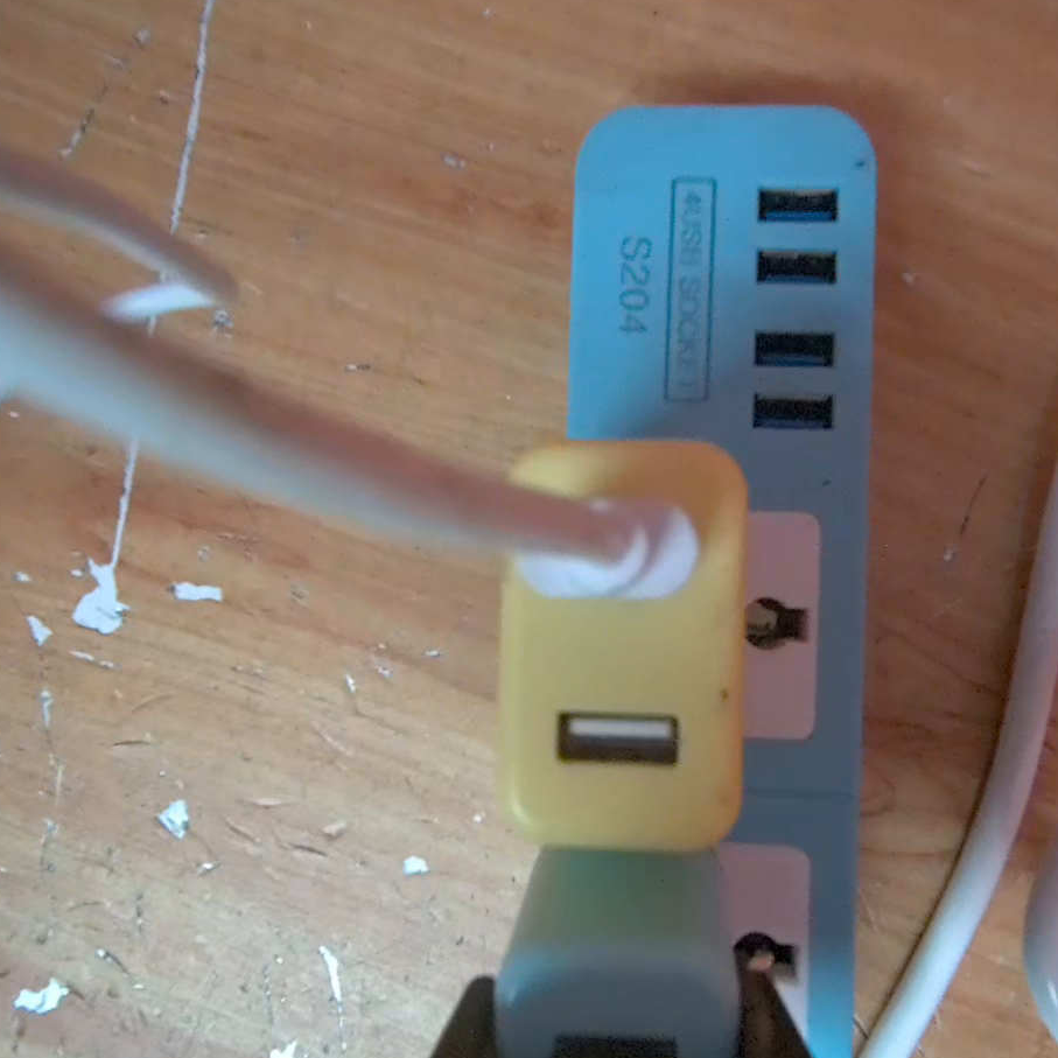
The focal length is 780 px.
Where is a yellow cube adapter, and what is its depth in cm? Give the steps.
Pixel: (617, 674)
Endpoints: (501, 643), (742, 647)
Apparent span = √((742 - 501)² + (647 - 643)²) = 241 px
Physical span ≈ 2.8 cm
Depth = focal length × physical span / apparent span = 780 × 2.8 / 241 = 9.1 cm
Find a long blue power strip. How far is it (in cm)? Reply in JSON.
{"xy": [727, 203], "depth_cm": 12.9}
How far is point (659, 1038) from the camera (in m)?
0.08
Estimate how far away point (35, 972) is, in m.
0.16
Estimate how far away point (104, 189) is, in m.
0.17
